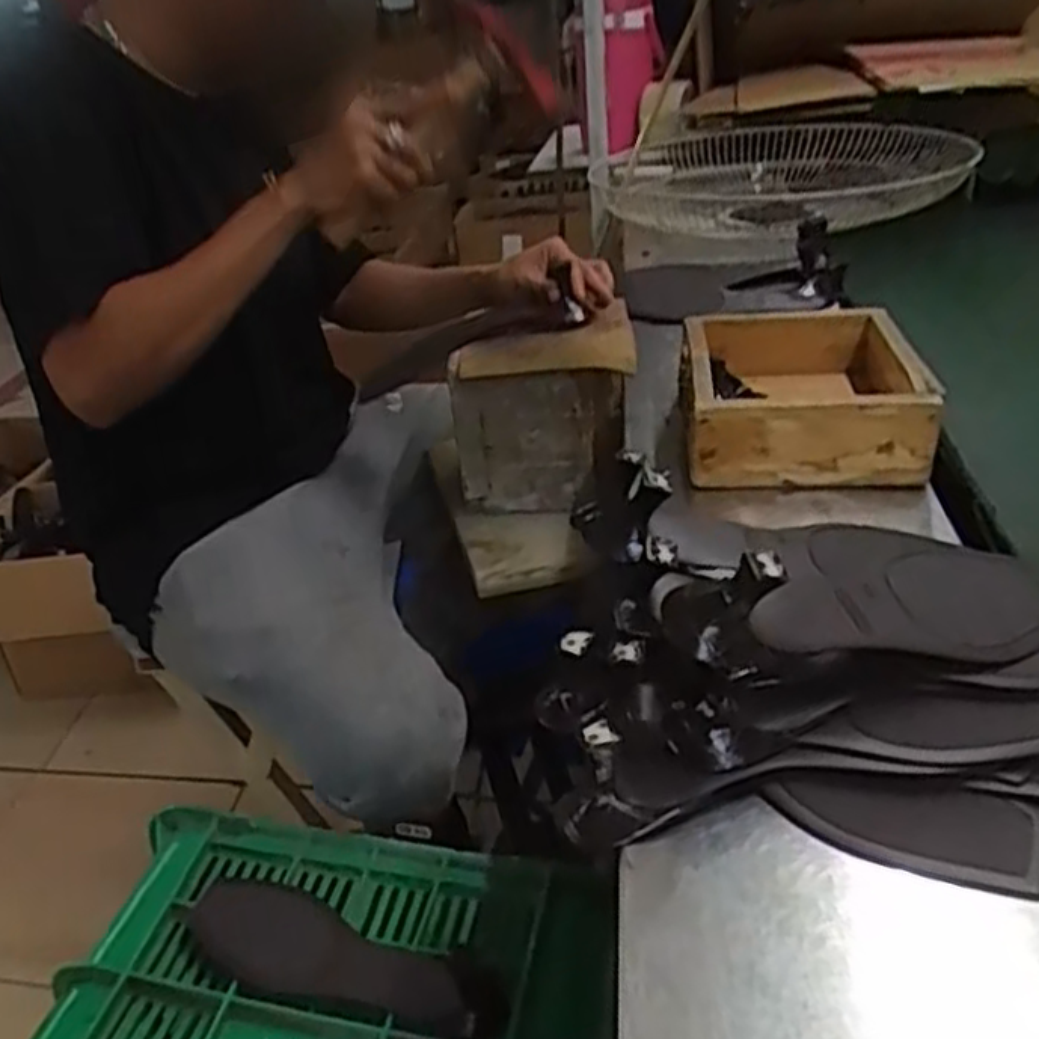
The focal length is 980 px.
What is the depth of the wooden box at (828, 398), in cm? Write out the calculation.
Edges: (684, 398), (944, 398)
Physical span ≈ 18.9 cm
Apparent span = 944 - 684 = 260 px
Depth = focal length × physical span / apparent span = 980 × 18.9 / 260 = 71.2 cm
